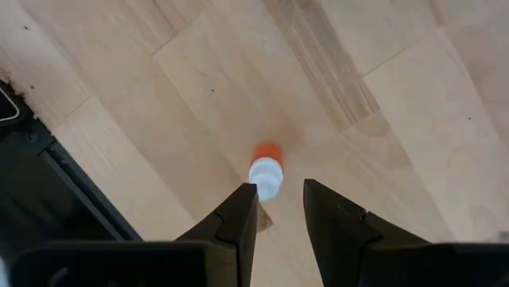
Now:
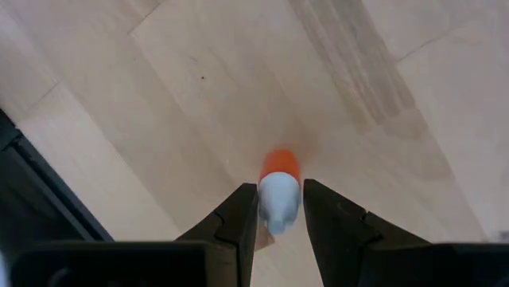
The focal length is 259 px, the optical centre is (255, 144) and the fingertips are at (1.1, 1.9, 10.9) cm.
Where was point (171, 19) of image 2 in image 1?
[187, 44]
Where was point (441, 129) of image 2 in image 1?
[401, 128]
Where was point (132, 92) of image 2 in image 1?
[153, 102]
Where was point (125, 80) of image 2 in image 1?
[147, 93]
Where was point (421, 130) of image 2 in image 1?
[385, 129]
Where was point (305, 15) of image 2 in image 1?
[293, 40]
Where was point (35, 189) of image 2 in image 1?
[66, 189]
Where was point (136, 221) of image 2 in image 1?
[154, 211]
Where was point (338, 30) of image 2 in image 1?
[318, 52]
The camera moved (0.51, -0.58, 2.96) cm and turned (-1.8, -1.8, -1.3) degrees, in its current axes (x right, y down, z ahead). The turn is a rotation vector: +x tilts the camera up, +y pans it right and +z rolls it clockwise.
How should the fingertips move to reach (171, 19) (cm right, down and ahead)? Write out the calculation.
Same point in image 1: (187, 44)
Lens distortion: small
Corrected for the turn = (187, 44) rotated by (1.8, 1.8, 1.3) degrees = (197, 34)
Shift in x = 197 - 171 = 26 px
Pixels from centre = 197 - 255 = -58 px
Depth = (focal length * move right - pixels from centre * move ahead) / shift = (259 * 0.51 - (-58) * 2.96) / 26 = (132.09 - (-171.68)) / 26 = 303.77 / 26 = 11.7 cm
Right of the camera = (x - centre x) * depth / focal length = (171 - 255) * 11.7 / 259 = -3.8 cm
Down from the camera = (y - centre y) * depth / focal length = (19 - 144) * 11.7 / 259 = -5.6 cm
From the fingertips = (right, down, depth) - fingertips = (-3.8, -5.6, 11.7) - (1.1, 1.9, 10.9) = (-4.9, -7.5, 0.8) cm
Is that point where the fingertips would close? no
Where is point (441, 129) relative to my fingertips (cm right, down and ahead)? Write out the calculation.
Same point in image 1: (401, 128)
Lens distortion: small
Corrected for the turn = (401, 128) rotated by (1.8, 1.8, 1.3) degrees = (413, 123)
Shift in x = 413 - 441 = -28 px
Pixels from centre = 413 - 255 = 158 px
Depth = (focal length * move right - pixels from centre * move ahead) / shift = (259 * 0.51 - 158 * 2.96) / (-28) = (132.09 - 467.68) / (-28) = -335.59 / (-28) = 12.0 cm
Right of the camera ≈ 8.8 cm
Down from the camera ≈ -0.7 cm
From the fingertips = (right, down, depth) - fingertips = (8.8, -0.7, 12.0) - (1.1, 1.9, 10.9) = (7.7, -2.6, 1.1) cm
Is that point where the fingertips would close? no
